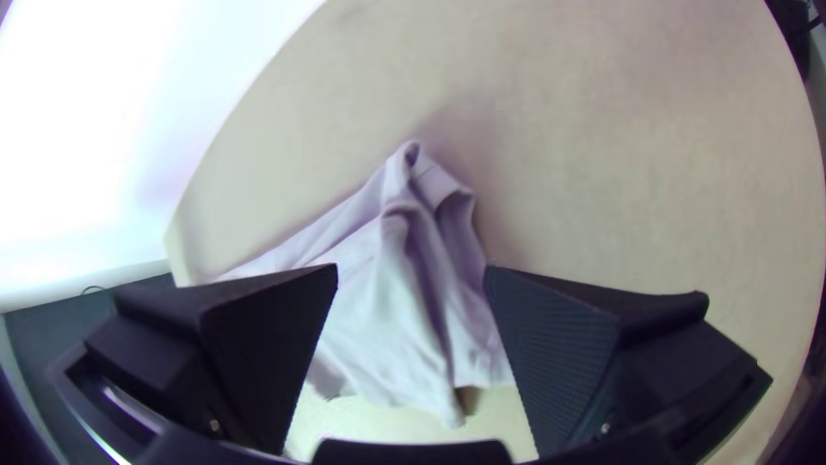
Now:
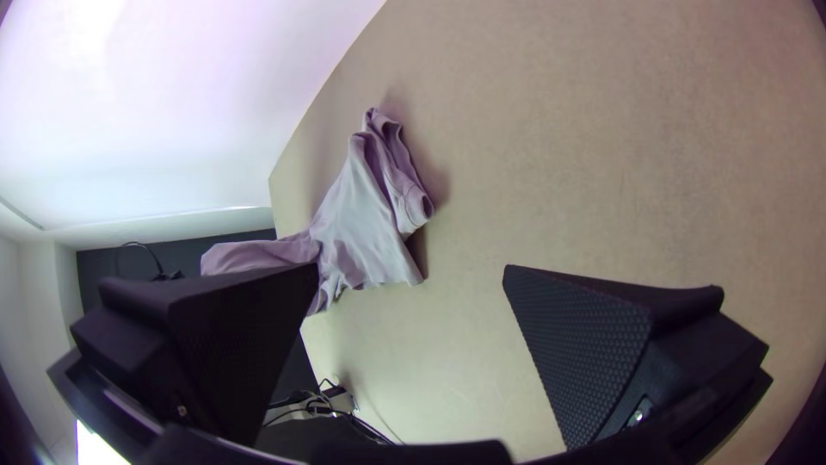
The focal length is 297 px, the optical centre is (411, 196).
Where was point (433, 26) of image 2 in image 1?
[309, 128]
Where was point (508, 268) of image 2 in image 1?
on the gripper
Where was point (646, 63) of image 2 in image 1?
[587, 242]
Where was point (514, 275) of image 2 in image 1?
on the gripper
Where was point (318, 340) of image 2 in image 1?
hidden
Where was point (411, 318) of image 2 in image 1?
[328, 417]
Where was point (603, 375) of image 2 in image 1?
on the gripper
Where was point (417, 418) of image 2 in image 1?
out of view
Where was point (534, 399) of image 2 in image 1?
out of view
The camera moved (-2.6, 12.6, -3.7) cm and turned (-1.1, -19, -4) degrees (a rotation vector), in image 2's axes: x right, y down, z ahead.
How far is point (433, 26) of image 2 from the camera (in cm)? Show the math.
Same point in image 1: (309, 128)
Lens distortion: too large to triangulate
Depth ≈ 29.7 cm
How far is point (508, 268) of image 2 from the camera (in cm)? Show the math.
Same point in image 1: it moves with the camera, so can't triangulate
Depth ≈ 10.3 cm
